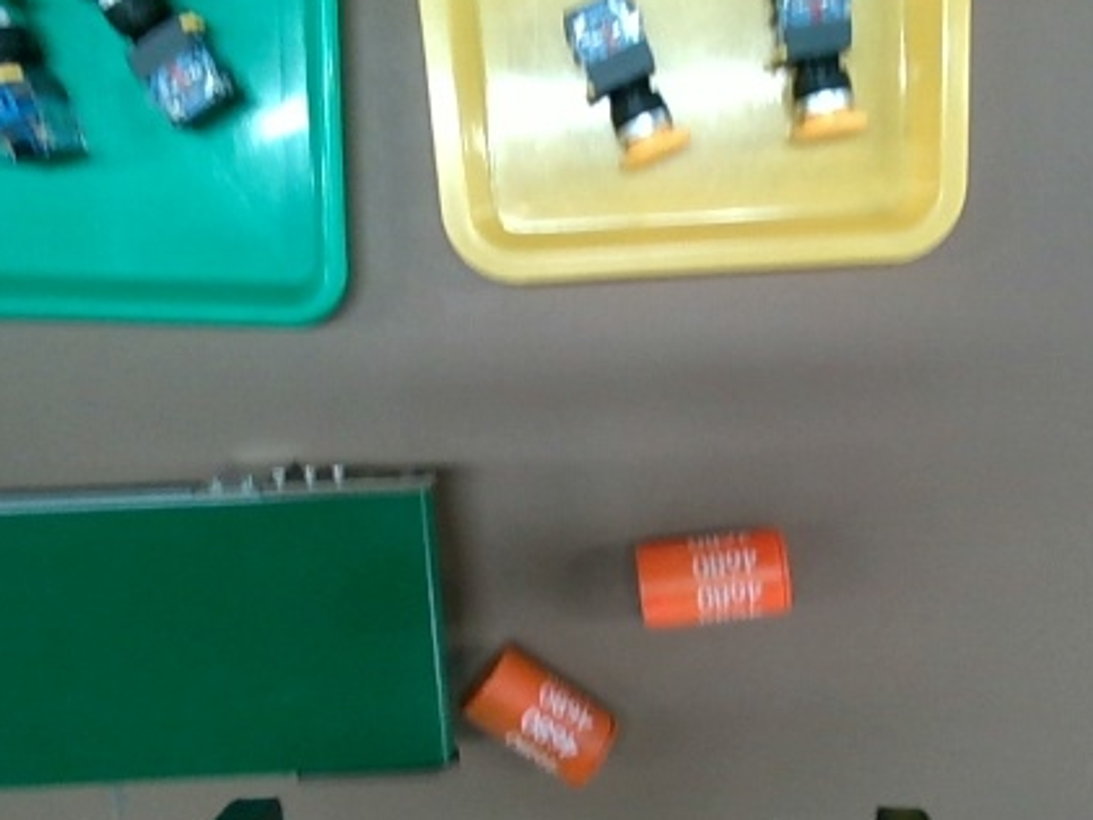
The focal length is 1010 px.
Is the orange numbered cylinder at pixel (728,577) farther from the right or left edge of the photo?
Left

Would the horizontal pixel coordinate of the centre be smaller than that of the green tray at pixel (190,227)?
No

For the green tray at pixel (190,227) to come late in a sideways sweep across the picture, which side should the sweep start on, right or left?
Right

